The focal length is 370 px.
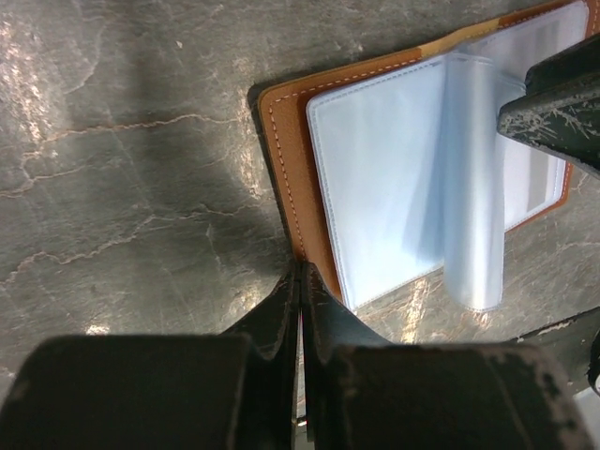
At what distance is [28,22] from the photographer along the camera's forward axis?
0.086 m

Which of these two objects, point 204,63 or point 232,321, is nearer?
point 204,63

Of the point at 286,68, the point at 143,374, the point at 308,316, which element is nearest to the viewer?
the point at 143,374

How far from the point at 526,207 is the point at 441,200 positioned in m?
0.060

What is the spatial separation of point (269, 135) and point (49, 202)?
2.67 inches

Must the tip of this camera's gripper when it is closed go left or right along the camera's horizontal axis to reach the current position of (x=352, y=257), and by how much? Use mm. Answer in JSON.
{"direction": "right", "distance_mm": 22}

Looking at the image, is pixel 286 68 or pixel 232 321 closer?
pixel 286 68

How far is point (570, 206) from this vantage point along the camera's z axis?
0.219 metres

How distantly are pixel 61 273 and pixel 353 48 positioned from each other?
0.391ft

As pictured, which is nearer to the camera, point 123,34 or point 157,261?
point 123,34

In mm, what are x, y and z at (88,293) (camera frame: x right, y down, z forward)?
(-72, 23, 121)

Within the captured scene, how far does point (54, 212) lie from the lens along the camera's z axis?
106 mm

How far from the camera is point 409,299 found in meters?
0.193

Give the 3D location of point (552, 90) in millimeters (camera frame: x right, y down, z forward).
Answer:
(81, -45, 119)

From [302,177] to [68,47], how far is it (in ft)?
0.249

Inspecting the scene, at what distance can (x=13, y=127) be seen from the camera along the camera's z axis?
9.4 centimetres

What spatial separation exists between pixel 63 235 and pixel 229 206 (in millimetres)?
51

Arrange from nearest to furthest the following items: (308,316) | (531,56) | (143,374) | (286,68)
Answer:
(143,374)
(308,316)
(286,68)
(531,56)

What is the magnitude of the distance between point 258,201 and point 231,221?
0.012 metres

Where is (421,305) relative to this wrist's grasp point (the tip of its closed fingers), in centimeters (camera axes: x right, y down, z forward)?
(6.5, 2.3, 5.0)

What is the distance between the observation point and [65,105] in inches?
3.79

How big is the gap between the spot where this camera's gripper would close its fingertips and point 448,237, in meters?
0.065

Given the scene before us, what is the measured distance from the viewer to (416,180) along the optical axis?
0.485 feet

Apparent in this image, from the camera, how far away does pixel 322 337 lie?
0.078 m

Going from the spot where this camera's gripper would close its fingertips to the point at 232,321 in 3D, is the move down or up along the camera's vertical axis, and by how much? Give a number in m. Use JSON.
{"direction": "down", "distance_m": 0.019}

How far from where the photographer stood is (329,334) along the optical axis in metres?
0.079

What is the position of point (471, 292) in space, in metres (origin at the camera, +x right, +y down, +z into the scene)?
(0.070, 0.028, 0.154)
